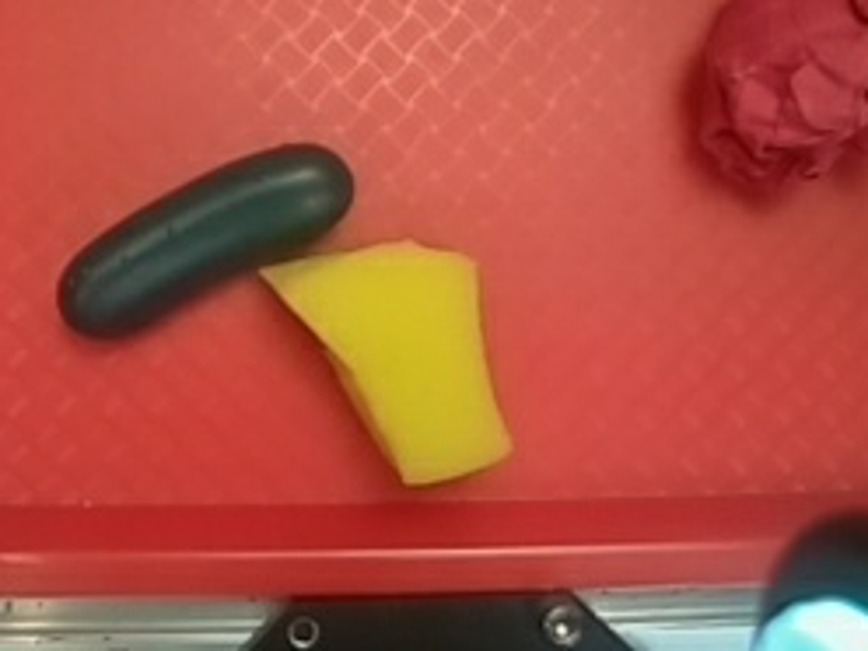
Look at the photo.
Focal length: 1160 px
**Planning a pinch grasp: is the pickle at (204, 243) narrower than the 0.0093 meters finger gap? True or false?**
false

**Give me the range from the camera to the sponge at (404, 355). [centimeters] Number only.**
24.4

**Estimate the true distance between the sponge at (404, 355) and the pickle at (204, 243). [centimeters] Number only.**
5.0

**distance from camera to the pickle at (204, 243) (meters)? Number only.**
0.255

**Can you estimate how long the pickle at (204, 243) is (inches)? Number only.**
2.8

